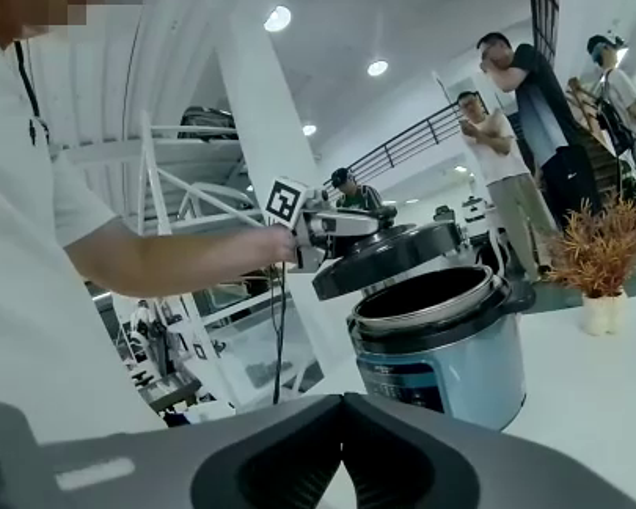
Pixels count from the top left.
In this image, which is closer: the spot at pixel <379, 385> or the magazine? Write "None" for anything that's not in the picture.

None

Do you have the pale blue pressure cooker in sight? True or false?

True.

